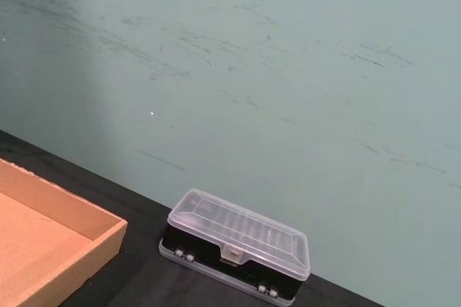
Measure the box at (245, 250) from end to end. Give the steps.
Physical size ≈ 15.3 cm
Opposite edges: (169, 217), (308, 277)
Apparent size = √((308 - 169)² + (277 - 217)²) = 151 px
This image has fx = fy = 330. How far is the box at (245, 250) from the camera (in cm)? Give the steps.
Distance = focal length × physical size / apparent size = 330 × 15.3 / 151 = 33.4 cm
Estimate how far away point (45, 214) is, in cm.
36.1
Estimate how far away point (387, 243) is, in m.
0.629
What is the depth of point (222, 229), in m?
0.361
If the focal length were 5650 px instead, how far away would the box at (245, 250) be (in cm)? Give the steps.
Distance = focal length × physical size / apparent size = 5650 × 15.3 / 151 = 572.5 cm
